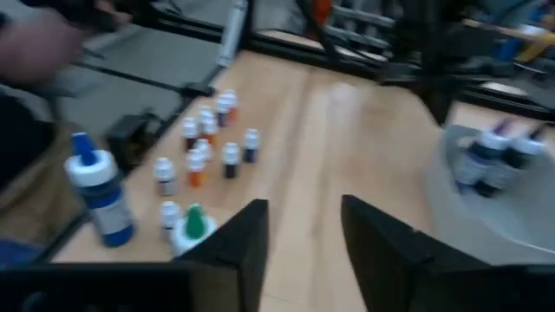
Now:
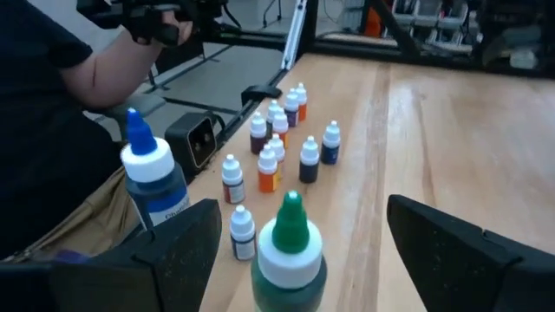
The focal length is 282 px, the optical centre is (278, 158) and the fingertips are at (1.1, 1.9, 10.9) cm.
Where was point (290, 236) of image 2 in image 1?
[195, 230]
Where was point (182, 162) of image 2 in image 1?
[119, 159]
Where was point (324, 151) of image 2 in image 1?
[246, 152]
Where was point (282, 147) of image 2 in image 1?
[210, 149]
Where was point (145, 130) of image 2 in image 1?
[90, 147]
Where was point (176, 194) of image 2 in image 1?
[115, 194]
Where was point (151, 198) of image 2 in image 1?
[95, 198]
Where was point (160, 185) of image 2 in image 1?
[103, 188]
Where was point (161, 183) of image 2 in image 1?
[104, 186]
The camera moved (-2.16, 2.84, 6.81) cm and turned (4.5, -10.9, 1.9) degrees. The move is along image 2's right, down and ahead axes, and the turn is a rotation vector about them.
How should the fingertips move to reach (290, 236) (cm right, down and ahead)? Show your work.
Match in image 1: (195, 230)
Lens distortion: small
Corrected for the turn = (195, 230) rotated by (-4.5, 10.9, -1.9) degrees = (252, 253)
Shift in x = 252 - 290 = -38 px
Pixels from centre = 252 - 278 = -26 px
Depth = (focal length * move right - pixels from centre * move ahead) / shift = (282 * (-2.16) - (-26) * 6.81) / (-38) = (-609.12 - (-177.06)) / (-38) = -432.06 / (-38) = 11.4 cm
Right of the camera = (x - centre x) * depth / focal length = (290 - 278) * 11.4 / 282 = 0.5 cm
Down from the camera = (y - centre y) * depth / focal length = (236 - 158) * 11.4 / 282 = 3.2 cm
Offset = (right, down, depth) - fingertips = (0.5, 3.2, 11.4) - (1.1, 1.9, 10.9) = (-0.6, 1.3, 0.5) cm
Between the fingers? maybe
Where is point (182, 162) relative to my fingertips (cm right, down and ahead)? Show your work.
Match in image 1: (119, 159)
Lens distortion: small
Corrected for the turn = (119, 159) rotated by (-4.5, 10.9, -1.9) degrees = (184, 184)
Shift in y = 184 - 162 = 22 px
Pixels from centre = 184 - 158 = 26 px
Depth = (focal length * move down - pixels from centre * move ahead) / shift = (282 * 2.84 - 26 * 6.81) / 22 = (800.88 - 177.06) / 22 = 623.82 / 22 = 28.4 cm
Right of the camera = (x - centre x) * depth / focal length = (182 - 278) * 28.4 / 282 = -9.7 cm
Down from the camera = (y - centre y) * depth / focal length = (162 - 158) * 28.4 / 282 = 0.4 cm
Offset = (right, down, depth) - fingertips = (-9.7, 0.4, 28.4) - (1.1, 1.9, 10.9) = (-10.8, -1.5, 17.5) cm
Between the fingers? no
